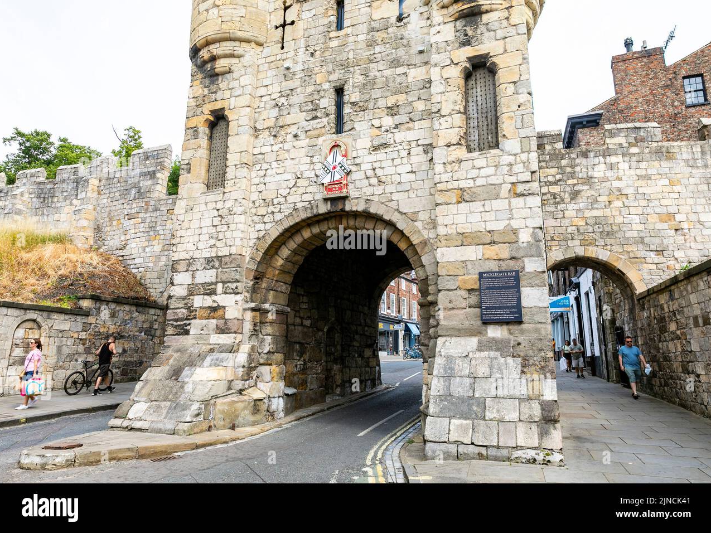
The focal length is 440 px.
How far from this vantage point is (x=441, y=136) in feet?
25.7

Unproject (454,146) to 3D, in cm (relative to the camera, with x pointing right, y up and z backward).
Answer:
(173, 210, -772)

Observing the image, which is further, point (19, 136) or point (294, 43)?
point (19, 136)

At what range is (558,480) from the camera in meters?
4.75

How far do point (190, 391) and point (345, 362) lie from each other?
551cm

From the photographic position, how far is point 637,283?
40.0 feet

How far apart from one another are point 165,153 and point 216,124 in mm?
8942

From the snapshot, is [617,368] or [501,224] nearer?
[501,224]

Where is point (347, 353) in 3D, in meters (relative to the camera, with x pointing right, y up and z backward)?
(-0.24, -2.49, -12.70)

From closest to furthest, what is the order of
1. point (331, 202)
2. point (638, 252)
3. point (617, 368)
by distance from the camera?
point (331, 202) < point (638, 252) < point (617, 368)

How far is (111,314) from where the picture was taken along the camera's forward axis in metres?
14.1

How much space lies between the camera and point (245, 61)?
10.1 meters

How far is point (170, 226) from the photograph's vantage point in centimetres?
1737

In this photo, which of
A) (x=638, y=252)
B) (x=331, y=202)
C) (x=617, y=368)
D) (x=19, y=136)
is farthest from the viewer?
(x=19, y=136)

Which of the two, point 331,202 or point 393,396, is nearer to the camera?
point 331,202

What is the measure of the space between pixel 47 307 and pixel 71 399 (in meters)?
2.88

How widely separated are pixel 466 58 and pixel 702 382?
7.24 m

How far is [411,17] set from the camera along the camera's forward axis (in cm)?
905

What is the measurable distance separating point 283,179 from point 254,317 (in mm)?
2954

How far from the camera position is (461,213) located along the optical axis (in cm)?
746

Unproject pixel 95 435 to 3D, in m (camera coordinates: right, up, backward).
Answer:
(-4.02, -2.61, -6.86)

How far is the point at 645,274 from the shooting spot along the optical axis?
1221 cm

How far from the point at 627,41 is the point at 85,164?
85.4ft
